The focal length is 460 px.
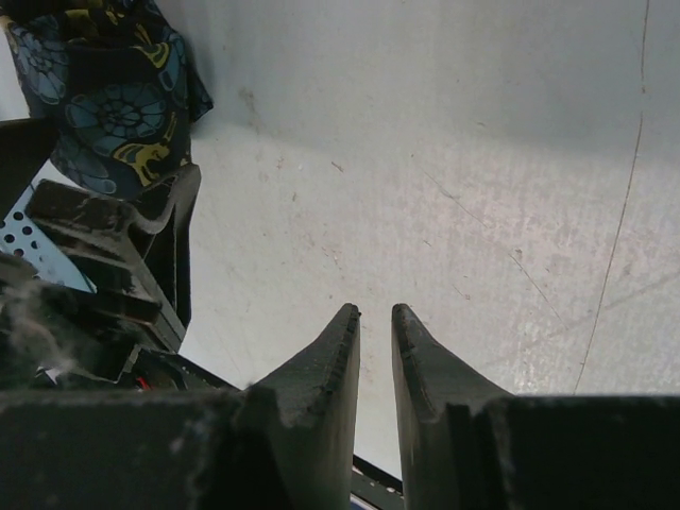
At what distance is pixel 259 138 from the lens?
0.233 m

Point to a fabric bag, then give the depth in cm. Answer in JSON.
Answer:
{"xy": [107, 96], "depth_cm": 19.3}

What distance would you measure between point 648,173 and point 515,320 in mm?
84

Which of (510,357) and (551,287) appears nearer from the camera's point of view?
(551,287)

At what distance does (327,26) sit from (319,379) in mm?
145

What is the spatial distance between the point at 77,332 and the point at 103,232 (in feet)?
0.163

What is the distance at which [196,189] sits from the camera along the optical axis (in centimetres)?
21.8

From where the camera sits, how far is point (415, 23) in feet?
0.515

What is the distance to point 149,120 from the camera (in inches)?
8.08

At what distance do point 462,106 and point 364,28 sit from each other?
0.047m

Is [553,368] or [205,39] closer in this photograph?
[553,368]

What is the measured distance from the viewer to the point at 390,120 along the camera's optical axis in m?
0.183

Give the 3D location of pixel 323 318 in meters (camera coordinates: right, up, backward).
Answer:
(-0.009, -0.039, -0.283)

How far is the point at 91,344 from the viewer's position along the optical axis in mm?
156

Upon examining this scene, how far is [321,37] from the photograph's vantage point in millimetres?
182

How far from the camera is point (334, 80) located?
18.9cm

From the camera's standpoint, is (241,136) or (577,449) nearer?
(577,449)

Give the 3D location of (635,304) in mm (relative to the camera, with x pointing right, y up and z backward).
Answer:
(110, -18, -161)
